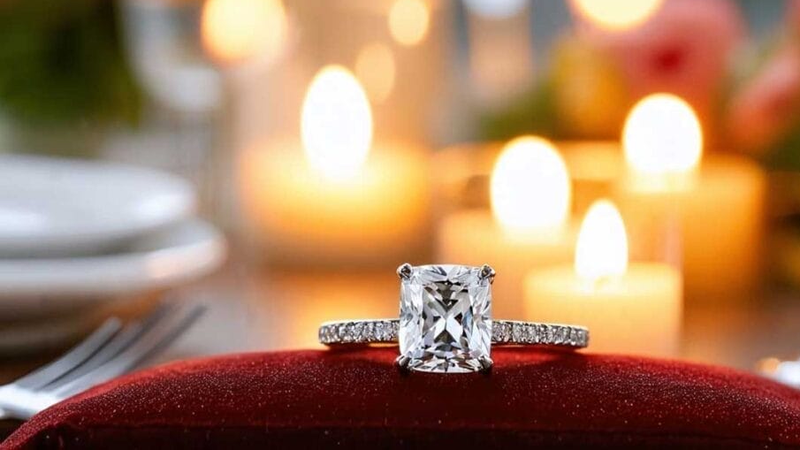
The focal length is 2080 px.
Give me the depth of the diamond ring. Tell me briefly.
15.3 cm or so.
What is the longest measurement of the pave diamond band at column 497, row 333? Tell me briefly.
2.0 cm, roughly.
